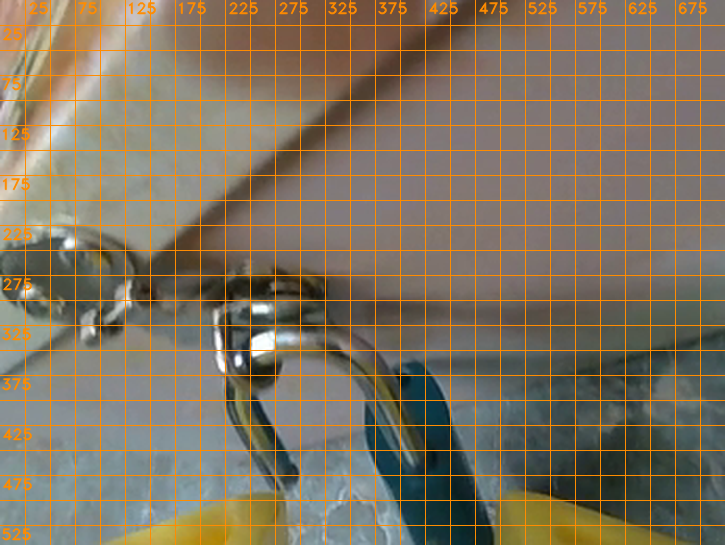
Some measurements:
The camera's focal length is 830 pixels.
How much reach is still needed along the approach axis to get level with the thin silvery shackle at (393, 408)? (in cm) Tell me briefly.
Around 0.7 cm forward.
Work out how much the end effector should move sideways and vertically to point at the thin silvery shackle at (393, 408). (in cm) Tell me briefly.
The offset is 0.0 cm left and 1.2 cm up.
